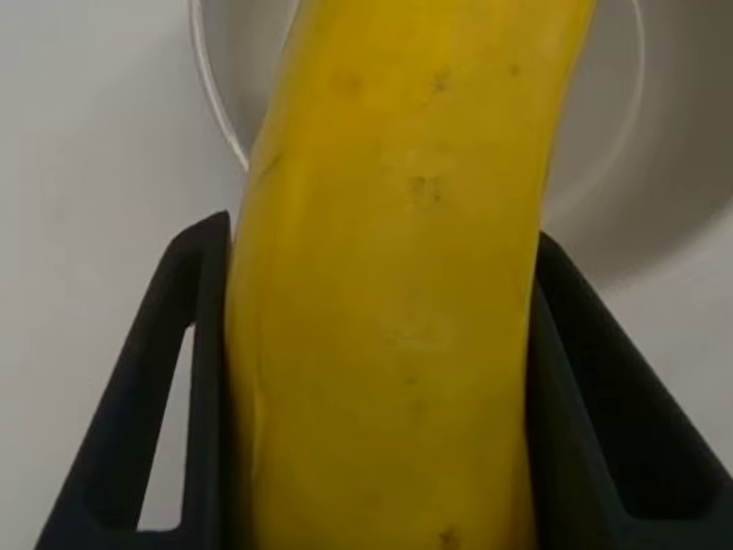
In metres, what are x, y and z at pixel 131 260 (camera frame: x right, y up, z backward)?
(-0.062, 0.004, -0.228)

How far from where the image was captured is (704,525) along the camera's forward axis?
77mm

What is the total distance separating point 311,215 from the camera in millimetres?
82

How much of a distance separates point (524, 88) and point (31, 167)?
17.3 centimetres

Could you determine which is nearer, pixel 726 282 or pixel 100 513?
pixel 100 513

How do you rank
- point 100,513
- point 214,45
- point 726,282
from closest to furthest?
point 100,513 < point 214,45 < point 726,282

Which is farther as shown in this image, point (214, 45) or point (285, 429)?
point (214, 45)

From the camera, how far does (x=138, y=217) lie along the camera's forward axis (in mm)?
227

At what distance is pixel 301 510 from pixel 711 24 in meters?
0.157

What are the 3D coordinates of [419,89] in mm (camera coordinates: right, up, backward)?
(5, 17, -81)

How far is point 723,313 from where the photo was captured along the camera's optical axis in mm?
239

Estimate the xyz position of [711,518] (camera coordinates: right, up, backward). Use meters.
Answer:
(0.029, -0.020, -0.078)

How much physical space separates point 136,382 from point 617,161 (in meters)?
0.157

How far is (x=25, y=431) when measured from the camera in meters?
0.231

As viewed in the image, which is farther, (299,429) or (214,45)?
(214,45)

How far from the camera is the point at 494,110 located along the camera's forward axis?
84 mm

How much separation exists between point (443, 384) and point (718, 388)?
179mm

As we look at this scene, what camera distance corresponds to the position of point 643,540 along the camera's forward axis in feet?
0.248

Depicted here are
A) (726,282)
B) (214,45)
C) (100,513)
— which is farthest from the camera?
(726,282)

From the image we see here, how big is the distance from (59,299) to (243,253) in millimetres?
156

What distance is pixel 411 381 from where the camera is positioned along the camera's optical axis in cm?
8.1

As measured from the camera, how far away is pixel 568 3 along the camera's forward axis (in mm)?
88

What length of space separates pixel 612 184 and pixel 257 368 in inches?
5.96
